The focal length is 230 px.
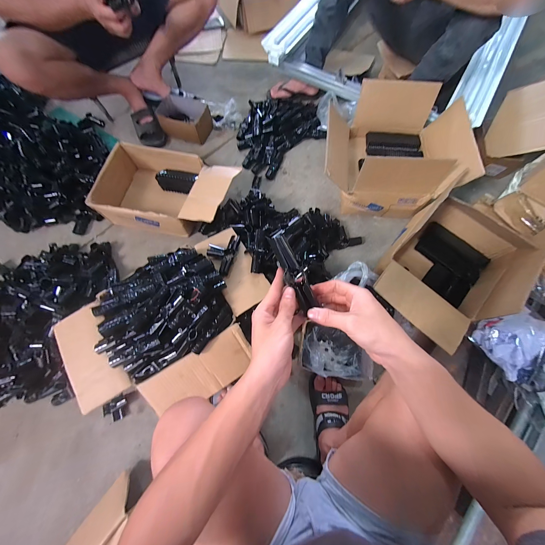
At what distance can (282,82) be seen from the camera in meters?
1.067

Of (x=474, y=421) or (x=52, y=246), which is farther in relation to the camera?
(x=52, y=246)

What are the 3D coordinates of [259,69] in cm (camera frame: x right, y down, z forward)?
(-6.3, -100.0, 114.3)

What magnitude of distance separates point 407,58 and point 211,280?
1.208 metres

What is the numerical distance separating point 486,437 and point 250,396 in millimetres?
281

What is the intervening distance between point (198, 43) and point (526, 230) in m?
1.634

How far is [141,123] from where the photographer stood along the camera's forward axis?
3.306 ft

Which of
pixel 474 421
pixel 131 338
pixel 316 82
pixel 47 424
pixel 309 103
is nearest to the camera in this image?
pixel 474 421

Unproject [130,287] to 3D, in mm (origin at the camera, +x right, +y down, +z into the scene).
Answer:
(-387, 40, 633)

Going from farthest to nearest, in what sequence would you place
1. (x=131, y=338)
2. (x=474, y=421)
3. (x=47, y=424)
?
(x=47, y=424)
(x=131, y=338)
(x=474, y=421)

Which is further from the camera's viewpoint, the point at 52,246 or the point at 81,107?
the point at 81,107

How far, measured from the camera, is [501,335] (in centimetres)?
65.9

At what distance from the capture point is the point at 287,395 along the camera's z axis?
0.718 m

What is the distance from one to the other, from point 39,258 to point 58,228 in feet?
0.521

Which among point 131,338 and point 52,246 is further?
point 52,246

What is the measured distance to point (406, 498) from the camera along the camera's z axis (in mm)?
377

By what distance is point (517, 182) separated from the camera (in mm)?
664

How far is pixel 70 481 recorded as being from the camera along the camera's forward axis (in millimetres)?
635

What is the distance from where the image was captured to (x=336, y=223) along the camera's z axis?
857 mm

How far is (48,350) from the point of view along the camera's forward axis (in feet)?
2.234

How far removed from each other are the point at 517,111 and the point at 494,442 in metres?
1.171

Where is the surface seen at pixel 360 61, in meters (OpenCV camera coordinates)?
(0.439, -1.047, 1.151)

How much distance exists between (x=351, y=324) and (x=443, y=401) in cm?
13.6
